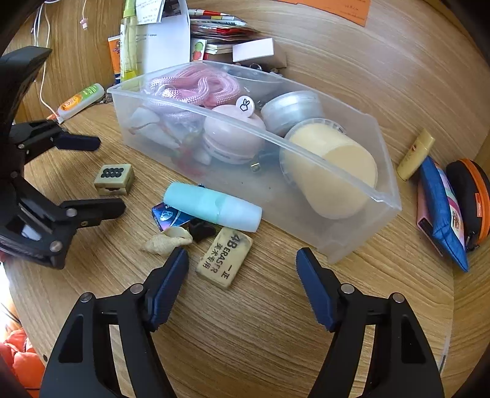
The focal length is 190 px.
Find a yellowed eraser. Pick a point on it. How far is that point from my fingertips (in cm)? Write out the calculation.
Where the fingertips would meet: pixel (243, 255), depth ≈ 12.9 cm
Yellowed eraser: pixel (220, 264), depth ≈ 11.3 cm
Ahead = object depth − fingertip depth = 11.3 − 12.9 = -1.6 cm
Right of the fingertips ≈ -1.5 cm
Down from the fingertips ≈ 0.2 cm
Straight-line distance = √(ahead² + right² + down²) = √((-1.6)² + (-1.5)² + 0.2²) = 2.2 cm
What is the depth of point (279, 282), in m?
0.122
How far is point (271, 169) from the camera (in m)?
0.109
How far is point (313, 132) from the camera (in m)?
0.126
